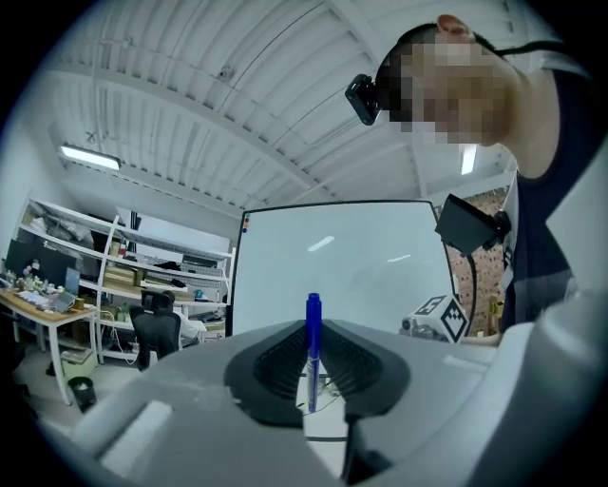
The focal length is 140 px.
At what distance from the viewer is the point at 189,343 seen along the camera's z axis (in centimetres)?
105.0

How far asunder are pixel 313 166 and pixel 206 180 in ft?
5.553

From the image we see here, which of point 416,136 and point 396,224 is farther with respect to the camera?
point 416,136

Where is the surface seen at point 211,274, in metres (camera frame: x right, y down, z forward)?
(-2.280, 0.679, 2.973)

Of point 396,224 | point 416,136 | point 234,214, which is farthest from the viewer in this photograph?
point 234,214

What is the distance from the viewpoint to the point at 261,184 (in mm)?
2083

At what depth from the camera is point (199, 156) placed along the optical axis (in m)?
1.459

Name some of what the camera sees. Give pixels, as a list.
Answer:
- blue marker (313, 343)

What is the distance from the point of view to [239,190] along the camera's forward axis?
219.6 cm

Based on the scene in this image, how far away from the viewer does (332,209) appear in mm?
760

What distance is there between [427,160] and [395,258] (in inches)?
76.36

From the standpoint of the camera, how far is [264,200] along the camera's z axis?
247.1cm

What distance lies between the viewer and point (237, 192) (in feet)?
7.325

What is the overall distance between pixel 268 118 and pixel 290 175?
2.405 feet

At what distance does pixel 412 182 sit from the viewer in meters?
1.947

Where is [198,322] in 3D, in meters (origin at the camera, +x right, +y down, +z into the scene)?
(-1.475, 1.038, 1.504)

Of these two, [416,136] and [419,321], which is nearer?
[419,321]

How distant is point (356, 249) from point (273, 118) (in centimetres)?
154.7
